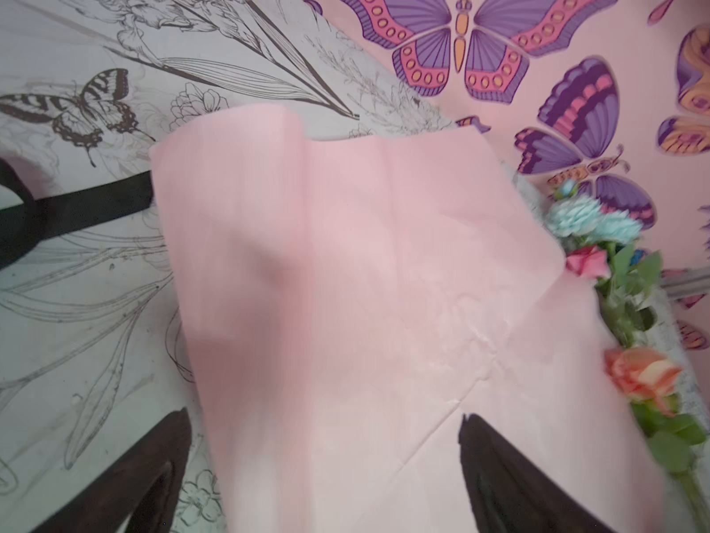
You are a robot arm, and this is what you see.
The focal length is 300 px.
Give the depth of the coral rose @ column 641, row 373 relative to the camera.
I'd say 43.2 centimetres.
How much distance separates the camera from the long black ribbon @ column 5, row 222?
About 14.8 centimetres from the camera.
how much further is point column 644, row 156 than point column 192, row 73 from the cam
Roughly 28.0 centimetres farther from the camera.
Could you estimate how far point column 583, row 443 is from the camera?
That's 37.4 centimetres.
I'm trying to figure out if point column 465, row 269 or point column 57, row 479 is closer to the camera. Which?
Looks like point column 57, row 479.
